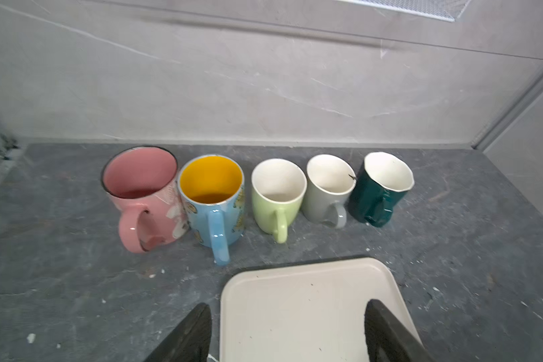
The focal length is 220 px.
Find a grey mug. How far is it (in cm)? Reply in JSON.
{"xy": [330, 172], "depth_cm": 38.7}
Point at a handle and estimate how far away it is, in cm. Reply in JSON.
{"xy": [215, 217], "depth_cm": 27.4}
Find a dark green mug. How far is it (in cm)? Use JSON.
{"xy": [386, 177], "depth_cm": 40.4}
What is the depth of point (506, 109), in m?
0.624
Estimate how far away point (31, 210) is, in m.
0.353
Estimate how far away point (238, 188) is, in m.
0.325
